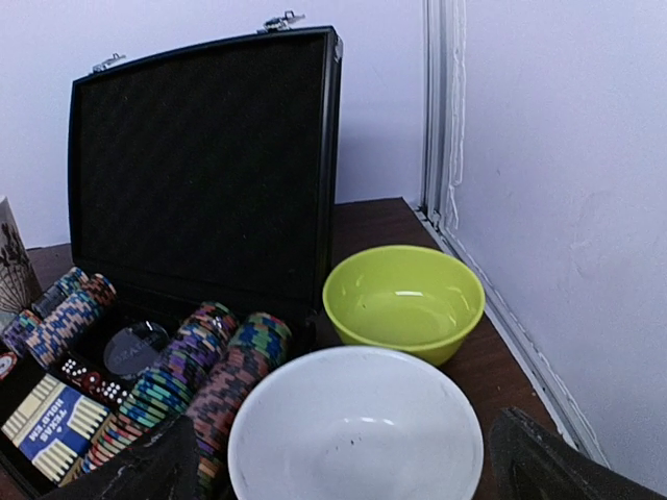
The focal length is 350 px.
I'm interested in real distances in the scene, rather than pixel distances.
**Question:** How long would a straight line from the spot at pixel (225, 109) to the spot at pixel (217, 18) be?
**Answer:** about 21.1 cm

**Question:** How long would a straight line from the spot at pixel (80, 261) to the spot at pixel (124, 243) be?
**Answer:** about 7.5 cm

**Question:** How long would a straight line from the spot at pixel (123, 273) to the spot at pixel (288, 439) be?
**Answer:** about 23.3 cm

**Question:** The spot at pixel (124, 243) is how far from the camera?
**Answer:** about 30.1 cm

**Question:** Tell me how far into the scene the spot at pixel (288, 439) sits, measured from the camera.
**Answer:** about 16.6 cm

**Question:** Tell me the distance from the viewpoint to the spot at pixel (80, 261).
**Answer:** about 31.3 cm

